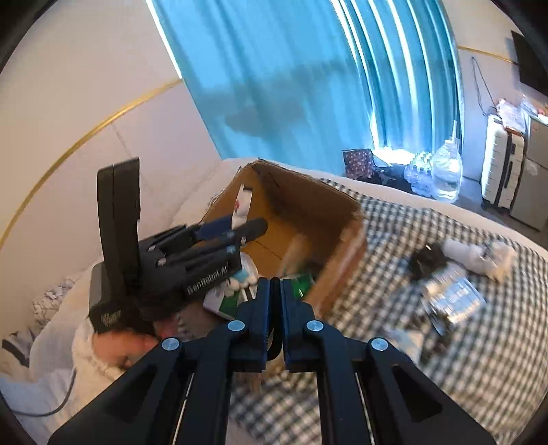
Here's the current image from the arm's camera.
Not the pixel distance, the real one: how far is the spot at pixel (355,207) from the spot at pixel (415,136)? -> around 186.2 centimeters
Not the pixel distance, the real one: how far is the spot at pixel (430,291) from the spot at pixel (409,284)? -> around 4.6 centimeters
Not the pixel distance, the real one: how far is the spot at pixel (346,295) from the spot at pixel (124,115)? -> around 84.6 centimeters
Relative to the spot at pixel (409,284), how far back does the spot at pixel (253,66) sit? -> around 51.3 centimeters
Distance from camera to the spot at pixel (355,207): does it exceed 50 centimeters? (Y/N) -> N
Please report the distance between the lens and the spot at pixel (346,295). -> around 31.6 centimeters
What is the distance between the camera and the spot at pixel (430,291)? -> around 23.4 centimeters
